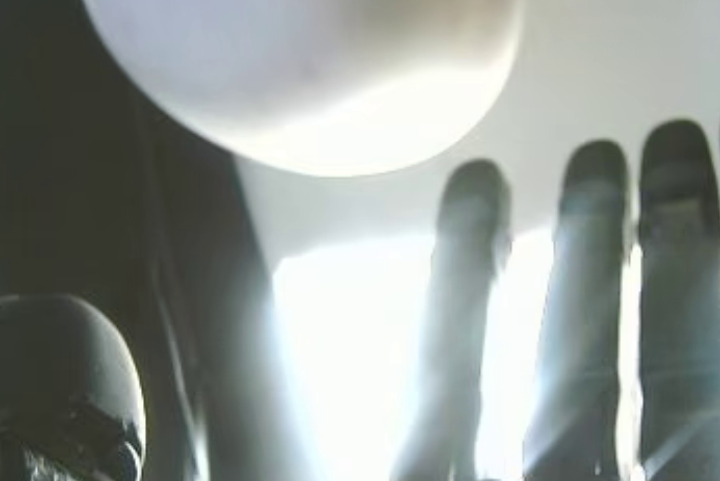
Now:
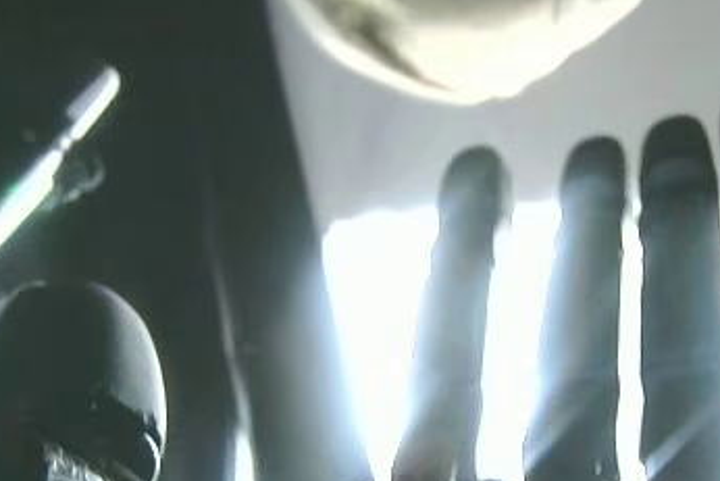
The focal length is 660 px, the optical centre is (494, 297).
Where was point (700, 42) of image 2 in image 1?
[631, 87]
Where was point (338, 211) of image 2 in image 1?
[286, 247]
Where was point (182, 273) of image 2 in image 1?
[133, 310]
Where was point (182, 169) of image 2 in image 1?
[128, 206]
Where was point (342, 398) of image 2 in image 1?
[300, 429]
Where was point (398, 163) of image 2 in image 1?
[342, 201]
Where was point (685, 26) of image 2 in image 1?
[615, 71]
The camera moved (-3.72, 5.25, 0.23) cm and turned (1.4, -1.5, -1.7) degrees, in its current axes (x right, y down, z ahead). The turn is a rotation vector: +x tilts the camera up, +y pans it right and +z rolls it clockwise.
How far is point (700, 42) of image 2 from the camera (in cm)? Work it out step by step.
Match in image 1: (631, 87)
Lens distortion: small
Corrected for the turn = (631, 87) rotated by (-1.4, 1.5, 1.7) degrees = (654, 108)
Parallax in y = 108 - 42 = 66 px
Pixels from centre = 108 - 297 = -189 px
Depth = (focal length · move down - pixels from centre · move ahead) / parallax = (660 · 5.25 - (-189) · 0.23) / 66 = (3465 - (-43.47)) / 66 = 3508.47 / 66 = 53.2 cm
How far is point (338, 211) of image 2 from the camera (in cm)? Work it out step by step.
Match in image 1: (286, 247)
Lens distortion: small
Corrected for the turn = (286, 247) rotated by (-1.4, 1.5, 1.7) degrees = (306, 258)
Parallax in y = 258 - 211 = 47 px
Pixels from centre = 258 - 297 = -39 px
Depth = (focal length · move down - pixels from centre · move ahead) / parallax = (660 · 5.25 - (-39) · 0.23) / 47 = (3465 - (-8.97)) / 47 = 3473.97 / 47 = 73.9 cm
